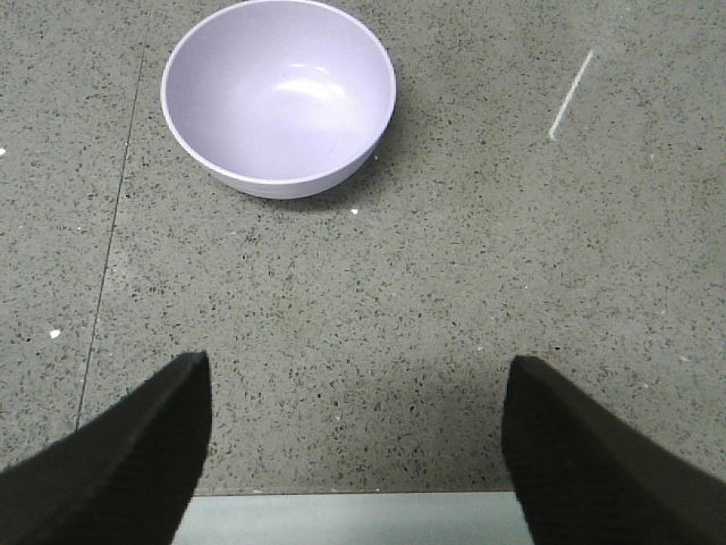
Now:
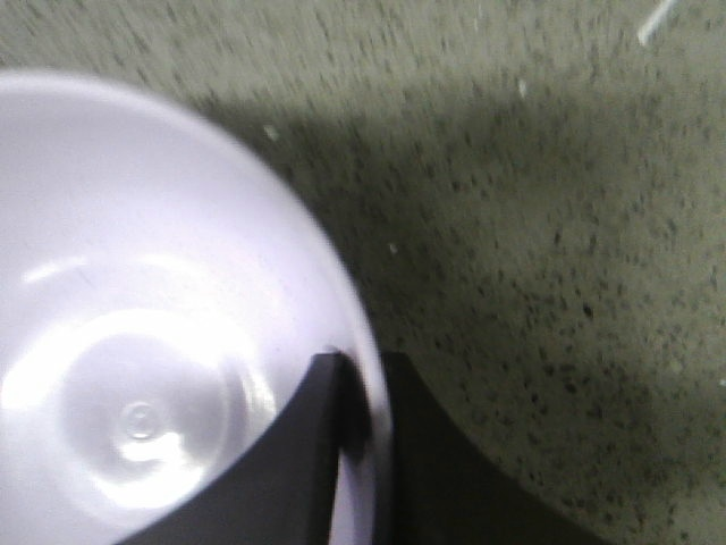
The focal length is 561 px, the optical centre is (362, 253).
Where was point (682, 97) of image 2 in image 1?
[492, 55]
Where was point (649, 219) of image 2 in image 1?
[476, 93]
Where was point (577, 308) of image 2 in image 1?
[445, 120]
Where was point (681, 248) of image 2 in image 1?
[488, 104]
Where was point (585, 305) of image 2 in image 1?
[449, 119]
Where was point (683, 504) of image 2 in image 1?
[481, 187]
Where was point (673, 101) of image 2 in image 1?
[489, 57]
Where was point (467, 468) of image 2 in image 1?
on the gripper
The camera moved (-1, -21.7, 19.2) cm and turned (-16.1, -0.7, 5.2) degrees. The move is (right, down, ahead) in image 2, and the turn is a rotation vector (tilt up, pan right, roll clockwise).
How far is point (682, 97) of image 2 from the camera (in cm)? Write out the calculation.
Same point in image 1: (492, 55)
Lens distortion: small
Without the rotation = (492, 55) rotated by (16.1, 0.7, -5.2) degrees = (492, -163)
Disparity in y = -163 - 97 = -260 px
Pixels from centre = -163 - 253 = -416 px
Depth = (focal length * move down - pixels from centre * move ahead) / disparity = (561 * (-21.7) - (-416) * 19.2) / (-260) = (-12173.7 - (-7987.2)) / (-260) = -4186.5 / (-260) = 16.1 cm
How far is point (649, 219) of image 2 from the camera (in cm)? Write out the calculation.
Same point in image 1: (476, 93)
Lens distortion: small
Without the rotation = (476, 93) rotated by (16.1, 0.7, -5.2) degrees = (474, -110)
Disparity in y = -110 - 219 = -329 px
Pixels from centre = -110 - 253 = -363 px
Depth = (focal length * move down - pixels from centre * move ahead) / disparity = (561 * (-21.7) - (-363) * 19.2) / (-329) = (-12173.7 - (-6969.6)) / (-329) = -5204.1 / (-329) = 15.8 cm
